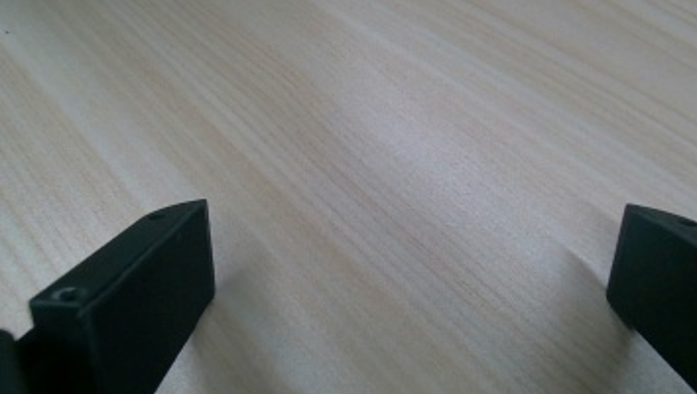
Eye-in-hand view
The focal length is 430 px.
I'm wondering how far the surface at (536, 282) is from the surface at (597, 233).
Looks like 2.1 cm.
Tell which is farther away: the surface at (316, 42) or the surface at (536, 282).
It would be the surface at (316, 42).
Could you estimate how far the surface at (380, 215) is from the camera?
About 10.8 cm.
